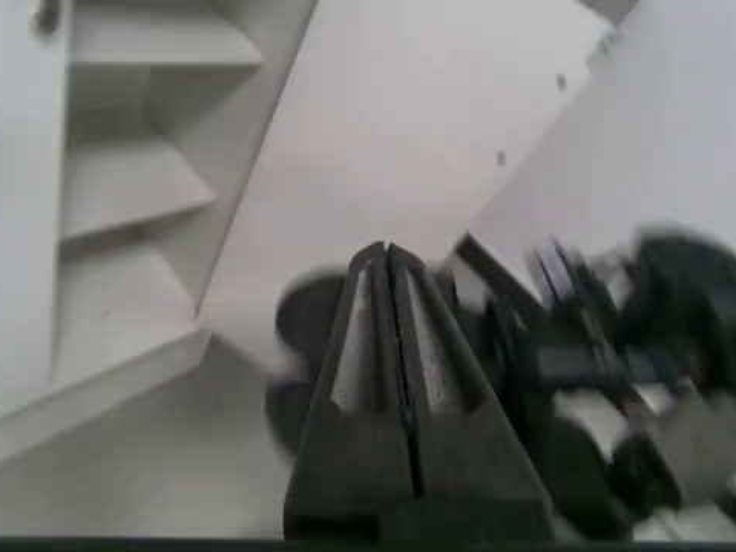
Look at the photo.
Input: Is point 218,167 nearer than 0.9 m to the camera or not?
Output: Yes.
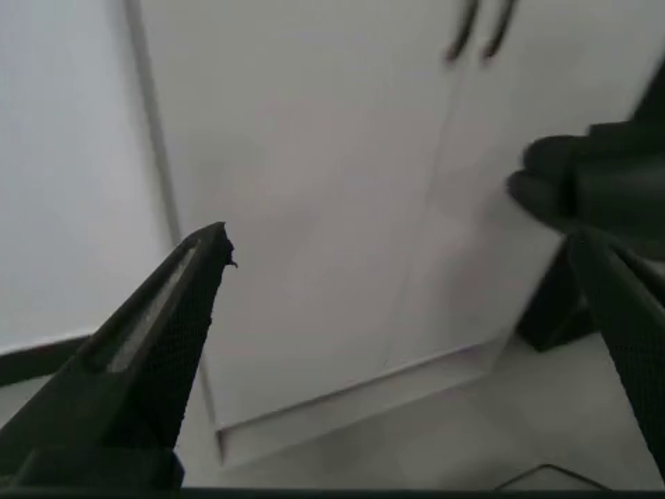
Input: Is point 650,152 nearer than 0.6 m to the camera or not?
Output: Yes.
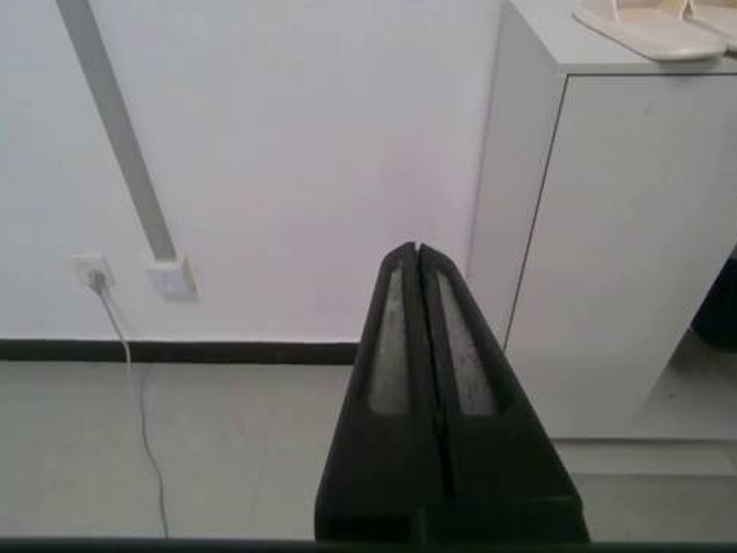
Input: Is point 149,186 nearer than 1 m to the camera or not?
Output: Yes.
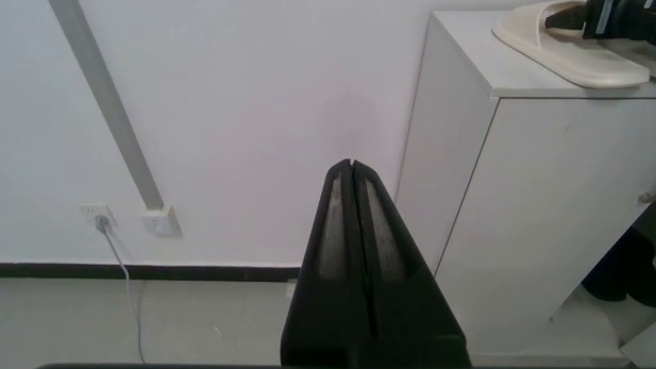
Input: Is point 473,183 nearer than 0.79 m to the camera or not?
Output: Yes.
